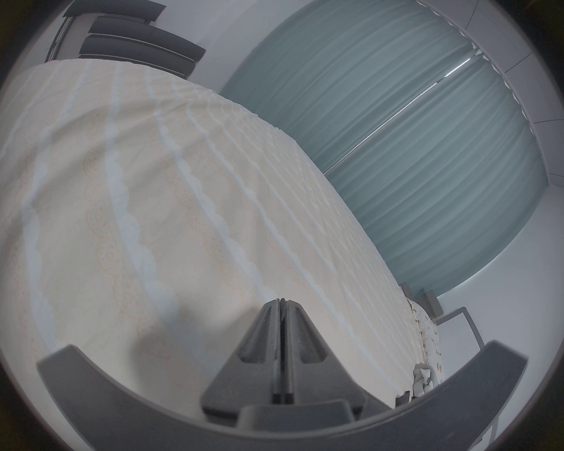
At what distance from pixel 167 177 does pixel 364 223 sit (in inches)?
55.44

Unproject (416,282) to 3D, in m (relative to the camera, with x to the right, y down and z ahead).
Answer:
(1.363, 0.583, 1.170)

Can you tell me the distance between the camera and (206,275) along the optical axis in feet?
0.357

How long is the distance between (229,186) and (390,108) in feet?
4.797

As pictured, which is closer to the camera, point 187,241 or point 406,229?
point 187,241

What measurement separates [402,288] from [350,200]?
1025 mm

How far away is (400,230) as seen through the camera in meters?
1.128

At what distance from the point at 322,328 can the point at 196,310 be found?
0.486 ft

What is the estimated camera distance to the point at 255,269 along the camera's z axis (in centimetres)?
14.8

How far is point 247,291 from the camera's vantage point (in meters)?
0.127

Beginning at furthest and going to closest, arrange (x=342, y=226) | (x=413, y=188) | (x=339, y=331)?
(x=413, y=188) → (x=342, y=226) → (x=339, y=331)

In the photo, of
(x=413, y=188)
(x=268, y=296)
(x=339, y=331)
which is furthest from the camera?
(x=413, y=188)

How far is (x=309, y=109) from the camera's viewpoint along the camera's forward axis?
1.152m

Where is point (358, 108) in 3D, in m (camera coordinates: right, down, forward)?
(0.637, -0.965, 0.980)

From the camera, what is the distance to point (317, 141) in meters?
1.219

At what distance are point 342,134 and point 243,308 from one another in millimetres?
1410

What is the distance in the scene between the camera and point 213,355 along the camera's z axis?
0.077 meters

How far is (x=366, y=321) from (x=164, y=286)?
341mm

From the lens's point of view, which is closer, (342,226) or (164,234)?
(164,234)

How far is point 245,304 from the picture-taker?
0.388 feet

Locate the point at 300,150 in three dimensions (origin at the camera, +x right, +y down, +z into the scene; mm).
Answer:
(118, -462, 881)

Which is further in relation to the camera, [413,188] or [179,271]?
[413,188]

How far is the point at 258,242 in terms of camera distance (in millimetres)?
173
